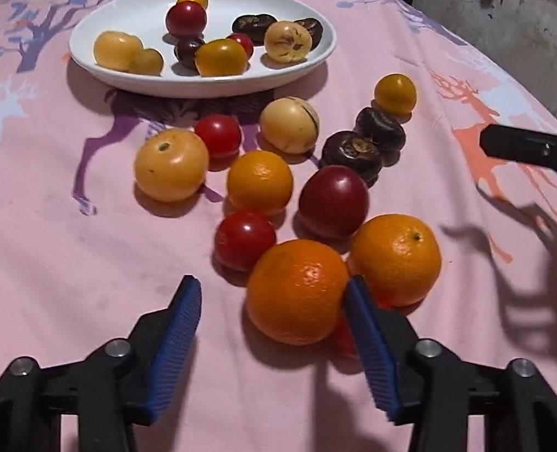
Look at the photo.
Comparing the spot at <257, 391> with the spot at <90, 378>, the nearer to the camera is the spot at <90, 378>.
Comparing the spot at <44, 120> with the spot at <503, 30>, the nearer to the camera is the spot at <44, 120>.
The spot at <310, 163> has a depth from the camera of 8.7 in.
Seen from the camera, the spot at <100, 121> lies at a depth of 8.4 in.
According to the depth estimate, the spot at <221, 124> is 7.8 in from the camera.
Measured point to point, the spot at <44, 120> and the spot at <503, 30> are 68.0 in apart.
